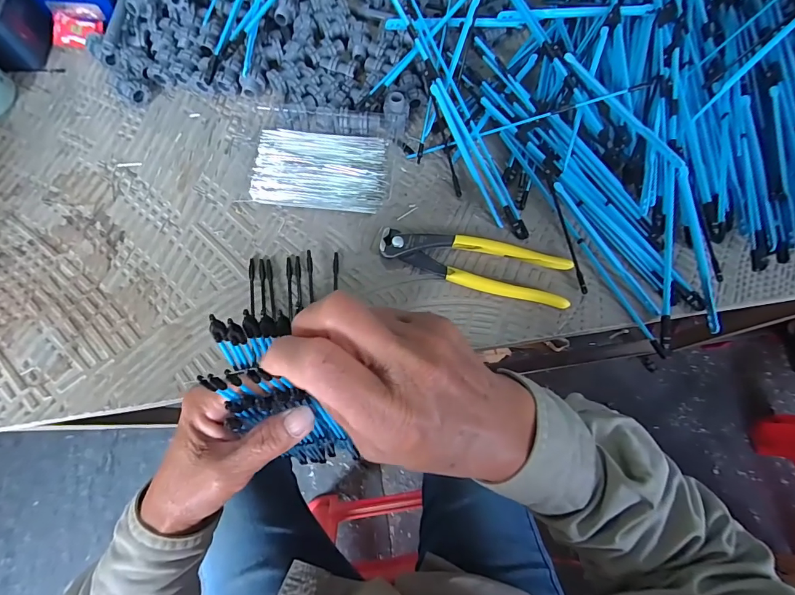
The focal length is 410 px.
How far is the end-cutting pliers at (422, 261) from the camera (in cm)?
36.1
